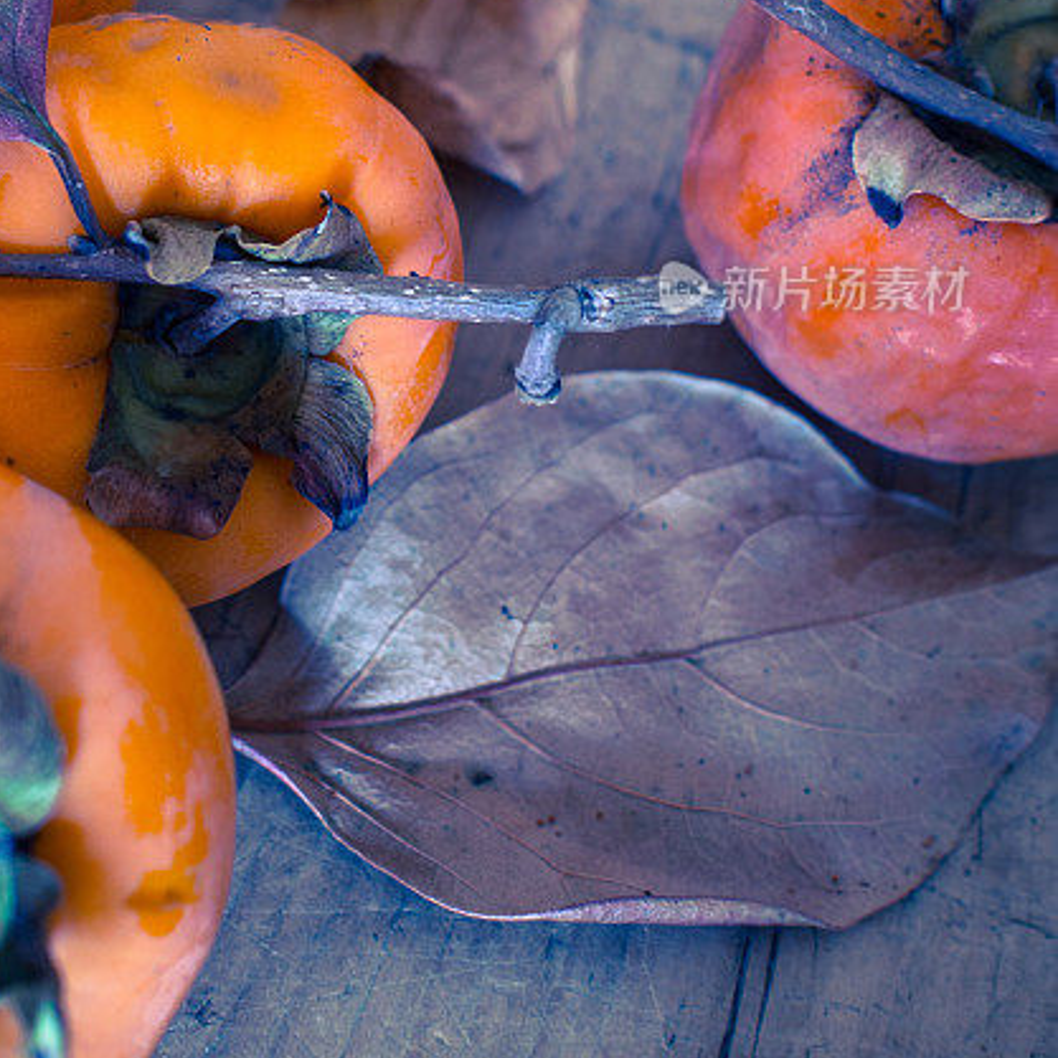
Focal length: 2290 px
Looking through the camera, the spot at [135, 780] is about 0.22 metres away.
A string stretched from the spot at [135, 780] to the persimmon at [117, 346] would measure 0.06 metres.
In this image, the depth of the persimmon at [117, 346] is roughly 0.26 metres.
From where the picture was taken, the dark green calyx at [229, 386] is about 0.26 metres away.
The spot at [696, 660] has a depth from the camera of 0.28 metres.
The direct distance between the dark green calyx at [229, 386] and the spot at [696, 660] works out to 0.07 metres.
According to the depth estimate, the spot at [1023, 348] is 0.26 metres from the camera.
